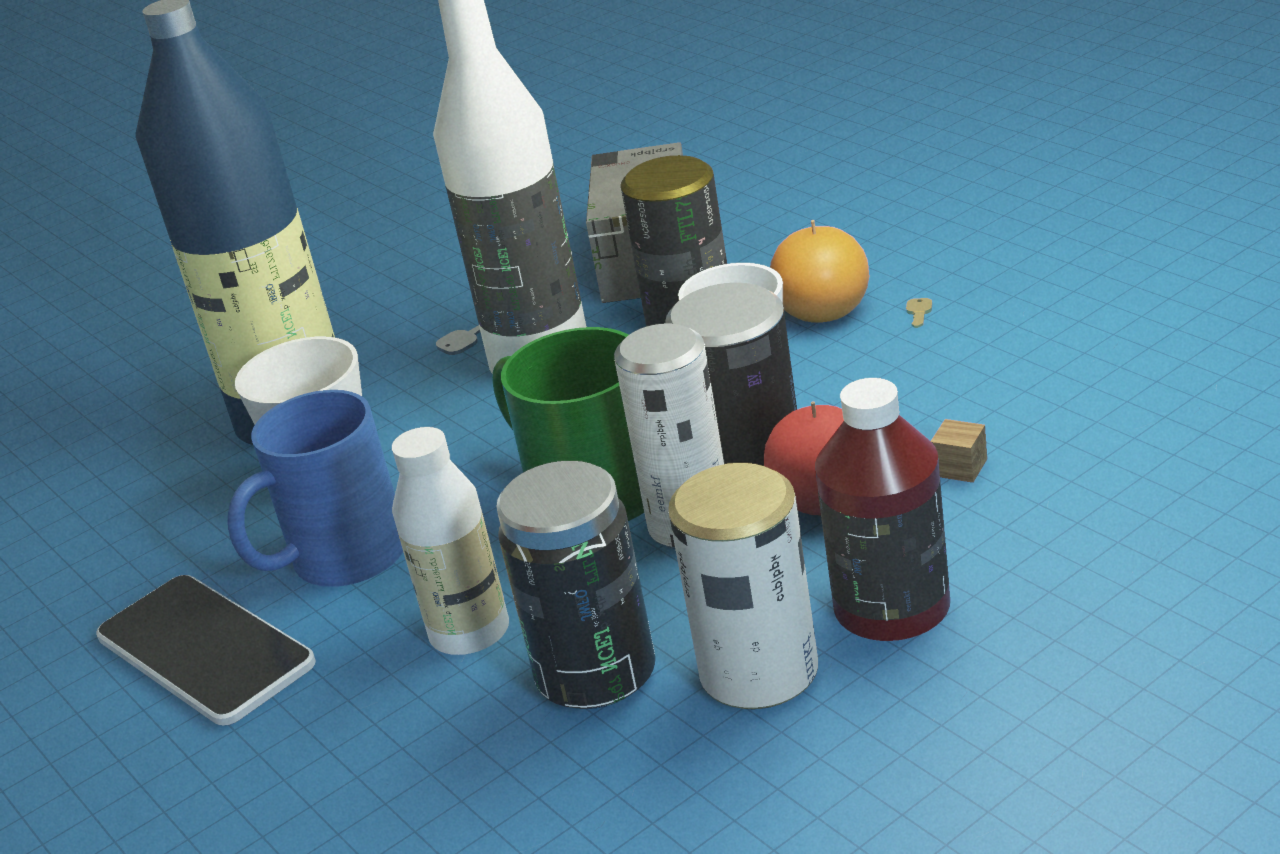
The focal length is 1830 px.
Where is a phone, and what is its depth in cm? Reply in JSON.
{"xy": [206, 649], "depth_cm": 109.6}
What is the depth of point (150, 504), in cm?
125.7
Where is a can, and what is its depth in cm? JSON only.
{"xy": [671, 228], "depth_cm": 126.8}
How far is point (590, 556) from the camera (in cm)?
94.8
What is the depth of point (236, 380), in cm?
120.7
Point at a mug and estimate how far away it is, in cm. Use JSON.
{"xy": [322, 490], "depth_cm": 110.3}
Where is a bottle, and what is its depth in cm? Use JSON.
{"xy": [446, 546], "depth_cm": 102.4}
